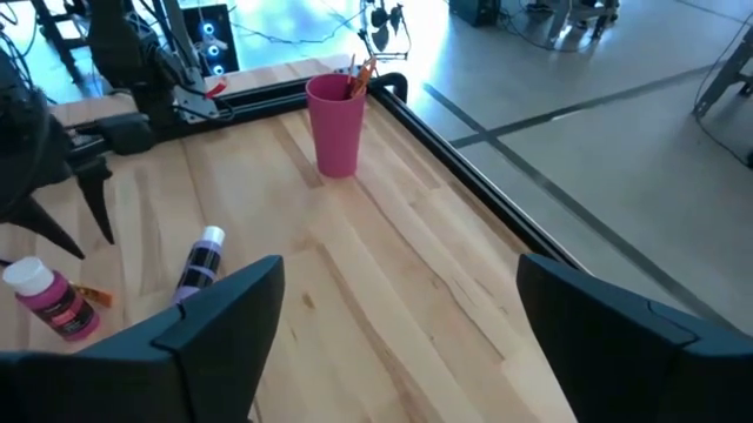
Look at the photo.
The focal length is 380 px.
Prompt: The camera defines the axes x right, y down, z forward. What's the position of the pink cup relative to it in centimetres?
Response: [-4.8, -12.0, 47.6]

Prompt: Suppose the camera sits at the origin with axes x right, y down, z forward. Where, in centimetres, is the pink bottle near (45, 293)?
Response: [-28.3, 7.3, 32.5]

